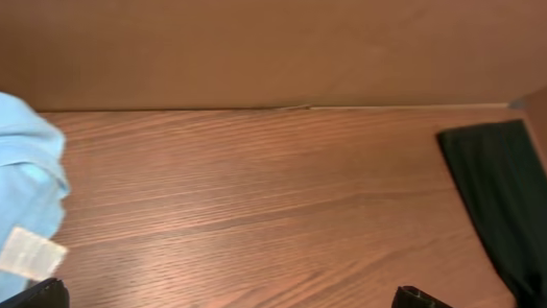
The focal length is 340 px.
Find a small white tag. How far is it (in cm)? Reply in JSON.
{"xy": [29, 259], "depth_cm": 22.0}
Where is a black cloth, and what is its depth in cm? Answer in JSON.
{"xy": [515, 208], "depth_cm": 69.4}
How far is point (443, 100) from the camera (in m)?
0.712
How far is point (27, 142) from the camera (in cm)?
25.1
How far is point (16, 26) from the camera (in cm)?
27.2
